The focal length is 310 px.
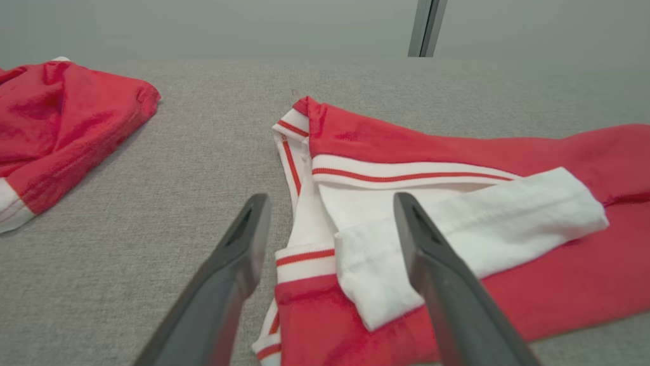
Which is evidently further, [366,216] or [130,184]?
[130,184]

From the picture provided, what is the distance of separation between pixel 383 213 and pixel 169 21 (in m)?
0.640

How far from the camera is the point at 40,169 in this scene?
17.9cm

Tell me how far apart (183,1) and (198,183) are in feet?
1.781

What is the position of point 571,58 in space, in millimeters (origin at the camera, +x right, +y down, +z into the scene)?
(605, -306, 709)

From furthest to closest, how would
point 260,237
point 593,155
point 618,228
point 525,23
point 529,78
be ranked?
point 525,23 > point 529,78 > point 593,155 > point 618,228 > point 260,237

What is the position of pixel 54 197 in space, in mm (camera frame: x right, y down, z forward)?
(-162, 9, 187)

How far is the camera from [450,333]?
0.211 ft

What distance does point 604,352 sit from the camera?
0.441 feet

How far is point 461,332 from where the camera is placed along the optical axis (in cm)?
6.1

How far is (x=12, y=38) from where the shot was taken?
1.927 feet

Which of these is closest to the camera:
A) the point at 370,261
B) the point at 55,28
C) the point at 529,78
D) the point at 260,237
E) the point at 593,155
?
the point at 260,237

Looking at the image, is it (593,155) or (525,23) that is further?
(525,23)

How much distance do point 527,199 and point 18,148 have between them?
29.1cm

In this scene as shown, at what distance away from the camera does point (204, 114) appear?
10.41 inches

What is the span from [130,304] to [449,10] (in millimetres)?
742

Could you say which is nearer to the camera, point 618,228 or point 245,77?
point 618,228

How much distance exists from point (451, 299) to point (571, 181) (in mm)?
140

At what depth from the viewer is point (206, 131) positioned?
0.243 meters

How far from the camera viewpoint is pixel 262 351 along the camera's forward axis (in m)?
0.129

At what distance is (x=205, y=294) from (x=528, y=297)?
0.468ft

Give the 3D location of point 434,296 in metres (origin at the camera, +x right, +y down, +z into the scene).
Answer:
(0.026, 0.027, 0.073)

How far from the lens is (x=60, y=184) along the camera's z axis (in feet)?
0.616
